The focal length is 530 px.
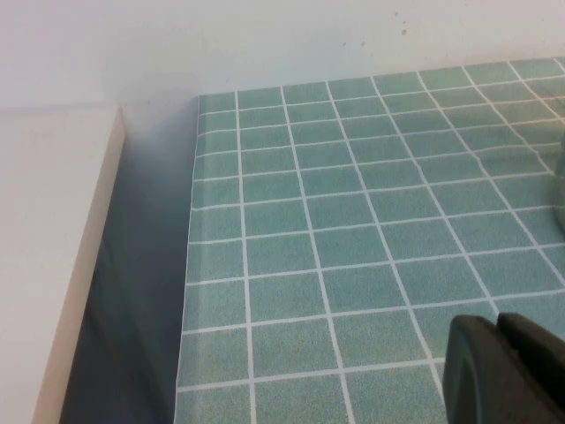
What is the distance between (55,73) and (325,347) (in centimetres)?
42.7

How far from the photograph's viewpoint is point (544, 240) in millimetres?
375

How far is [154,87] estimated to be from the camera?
582 mm

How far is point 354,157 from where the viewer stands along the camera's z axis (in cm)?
47.4

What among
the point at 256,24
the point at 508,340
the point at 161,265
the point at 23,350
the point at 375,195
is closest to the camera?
the point at 508,340

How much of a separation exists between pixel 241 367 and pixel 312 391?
0.043 m

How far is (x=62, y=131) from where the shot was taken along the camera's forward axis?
55.2cm

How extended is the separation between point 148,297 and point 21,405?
1.521 ft

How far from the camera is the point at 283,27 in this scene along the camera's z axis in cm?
55.9

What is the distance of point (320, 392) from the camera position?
293 mm

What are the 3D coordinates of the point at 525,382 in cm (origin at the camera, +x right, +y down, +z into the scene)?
(3.8, 2.5, 8.3)

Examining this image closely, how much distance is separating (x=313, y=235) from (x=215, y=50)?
27.1cm

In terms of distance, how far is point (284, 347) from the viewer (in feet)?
1.042

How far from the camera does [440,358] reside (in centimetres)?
30.5

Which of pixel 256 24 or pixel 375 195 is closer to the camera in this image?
pixel 375 195

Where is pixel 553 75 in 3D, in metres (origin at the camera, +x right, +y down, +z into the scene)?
(0.293, -0.154, 0.575)

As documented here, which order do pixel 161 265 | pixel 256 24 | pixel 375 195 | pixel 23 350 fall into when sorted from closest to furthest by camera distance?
pixel 23 350
pixel 375 195
pixel 256 24
pixel 161 265

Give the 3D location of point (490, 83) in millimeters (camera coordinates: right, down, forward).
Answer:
(223, -144, 570)

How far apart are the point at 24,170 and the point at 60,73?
126 mm

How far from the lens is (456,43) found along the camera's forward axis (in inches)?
23.25

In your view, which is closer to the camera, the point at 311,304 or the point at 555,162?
the point at 311,304

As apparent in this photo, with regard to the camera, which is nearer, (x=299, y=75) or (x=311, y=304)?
(x=311, y=304)

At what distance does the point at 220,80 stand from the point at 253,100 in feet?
0.147
